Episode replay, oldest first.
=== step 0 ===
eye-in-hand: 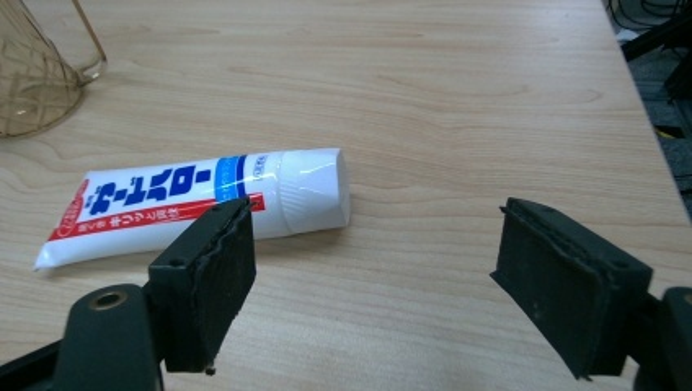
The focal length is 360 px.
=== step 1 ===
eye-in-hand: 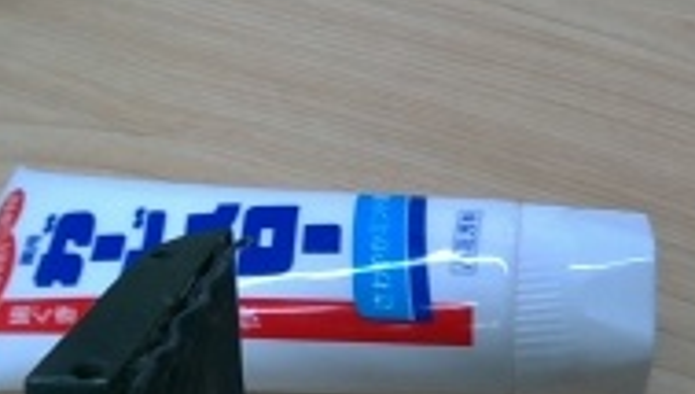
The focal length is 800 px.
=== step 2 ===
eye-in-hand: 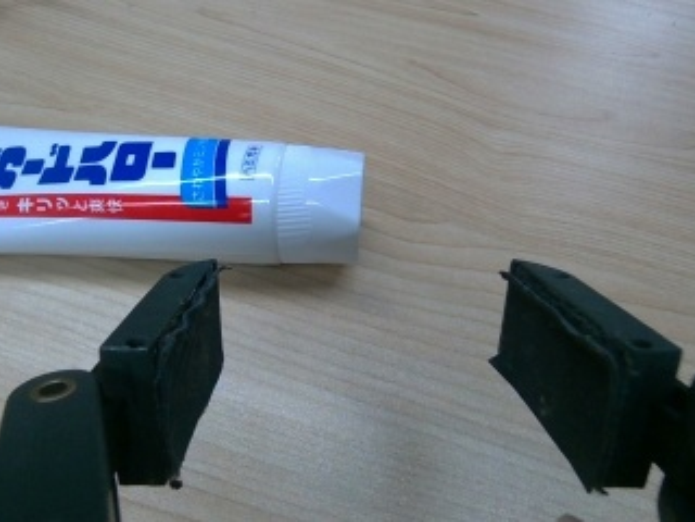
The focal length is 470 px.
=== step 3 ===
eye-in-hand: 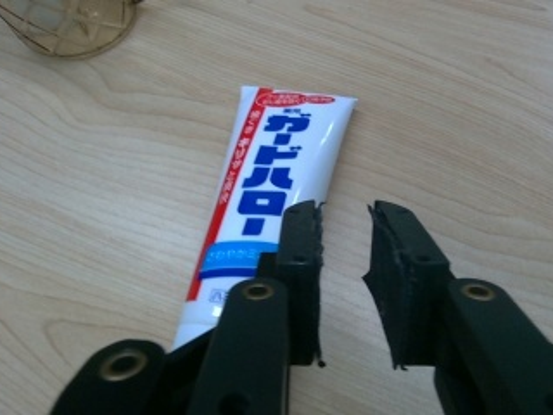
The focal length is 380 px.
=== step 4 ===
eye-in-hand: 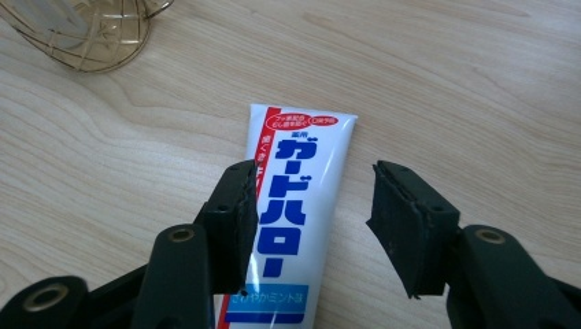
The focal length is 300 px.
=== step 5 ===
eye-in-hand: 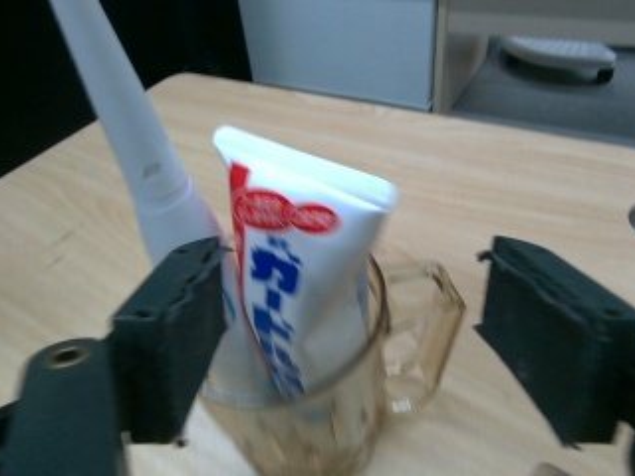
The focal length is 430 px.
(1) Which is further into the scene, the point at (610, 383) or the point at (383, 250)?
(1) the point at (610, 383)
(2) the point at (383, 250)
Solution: 2
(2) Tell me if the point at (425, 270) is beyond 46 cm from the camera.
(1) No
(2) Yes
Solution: 1
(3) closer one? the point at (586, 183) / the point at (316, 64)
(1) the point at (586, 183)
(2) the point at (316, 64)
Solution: 1
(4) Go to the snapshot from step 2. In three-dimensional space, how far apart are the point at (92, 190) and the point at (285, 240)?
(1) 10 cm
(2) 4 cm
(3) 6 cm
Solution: 3
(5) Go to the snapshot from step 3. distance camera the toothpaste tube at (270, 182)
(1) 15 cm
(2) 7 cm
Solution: 1
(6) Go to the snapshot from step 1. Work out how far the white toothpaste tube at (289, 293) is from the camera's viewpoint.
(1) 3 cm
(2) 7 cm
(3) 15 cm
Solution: 3
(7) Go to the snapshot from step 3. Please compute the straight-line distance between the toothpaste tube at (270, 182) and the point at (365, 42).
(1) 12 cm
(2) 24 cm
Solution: 1
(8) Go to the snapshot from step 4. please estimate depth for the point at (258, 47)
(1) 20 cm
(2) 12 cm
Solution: 1
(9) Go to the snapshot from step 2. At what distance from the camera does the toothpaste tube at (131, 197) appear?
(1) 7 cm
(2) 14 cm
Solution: 2
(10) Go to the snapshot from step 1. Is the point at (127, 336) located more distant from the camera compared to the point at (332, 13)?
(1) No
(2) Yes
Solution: 1
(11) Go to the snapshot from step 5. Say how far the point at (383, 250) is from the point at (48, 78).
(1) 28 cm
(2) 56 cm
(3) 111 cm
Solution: 3
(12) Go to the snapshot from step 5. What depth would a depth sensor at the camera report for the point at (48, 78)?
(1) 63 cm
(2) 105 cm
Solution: 2
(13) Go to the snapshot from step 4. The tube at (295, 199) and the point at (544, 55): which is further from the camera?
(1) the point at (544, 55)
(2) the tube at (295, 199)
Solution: 1
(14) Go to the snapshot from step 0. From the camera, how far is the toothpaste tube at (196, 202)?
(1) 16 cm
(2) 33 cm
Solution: 1
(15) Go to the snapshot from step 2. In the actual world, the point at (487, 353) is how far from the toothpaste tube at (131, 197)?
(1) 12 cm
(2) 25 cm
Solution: 1
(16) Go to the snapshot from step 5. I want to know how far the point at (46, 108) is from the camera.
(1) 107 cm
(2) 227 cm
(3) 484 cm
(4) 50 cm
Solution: 1
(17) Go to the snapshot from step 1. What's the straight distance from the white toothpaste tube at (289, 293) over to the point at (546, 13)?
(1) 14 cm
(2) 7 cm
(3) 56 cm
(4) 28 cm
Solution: 1
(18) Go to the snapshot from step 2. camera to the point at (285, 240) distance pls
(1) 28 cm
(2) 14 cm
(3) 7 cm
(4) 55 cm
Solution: 2
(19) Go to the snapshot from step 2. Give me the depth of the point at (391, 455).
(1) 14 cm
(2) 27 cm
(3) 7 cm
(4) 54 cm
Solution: 1
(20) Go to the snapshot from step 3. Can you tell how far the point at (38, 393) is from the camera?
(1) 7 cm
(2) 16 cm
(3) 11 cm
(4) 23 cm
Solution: 2
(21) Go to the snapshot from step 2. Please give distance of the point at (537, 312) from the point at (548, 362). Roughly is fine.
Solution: 1 cm
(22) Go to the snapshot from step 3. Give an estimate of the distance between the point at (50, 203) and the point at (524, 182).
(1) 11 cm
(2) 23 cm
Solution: 2
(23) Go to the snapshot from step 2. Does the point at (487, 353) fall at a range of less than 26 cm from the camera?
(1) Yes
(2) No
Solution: 1
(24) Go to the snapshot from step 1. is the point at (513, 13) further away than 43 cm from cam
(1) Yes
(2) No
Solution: 2
